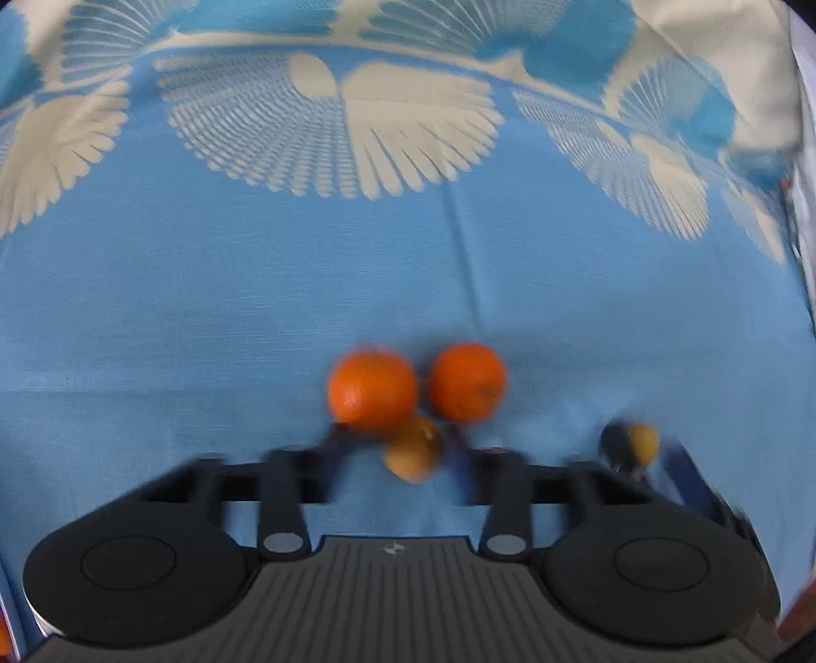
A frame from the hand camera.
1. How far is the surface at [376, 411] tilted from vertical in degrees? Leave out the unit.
60
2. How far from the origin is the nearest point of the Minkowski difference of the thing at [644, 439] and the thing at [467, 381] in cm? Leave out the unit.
8
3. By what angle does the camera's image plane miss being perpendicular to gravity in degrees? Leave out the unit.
24
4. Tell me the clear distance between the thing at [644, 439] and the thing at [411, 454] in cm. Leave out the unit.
10
